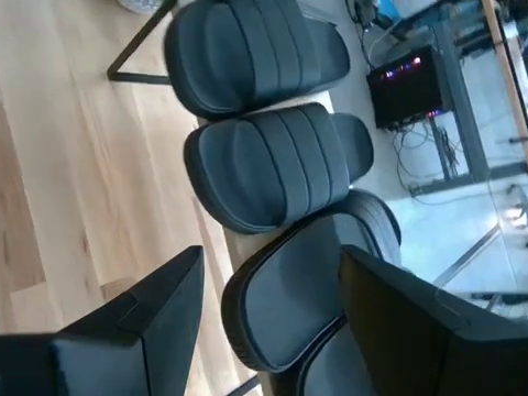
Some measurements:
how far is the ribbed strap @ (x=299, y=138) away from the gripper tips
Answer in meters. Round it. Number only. 0.20
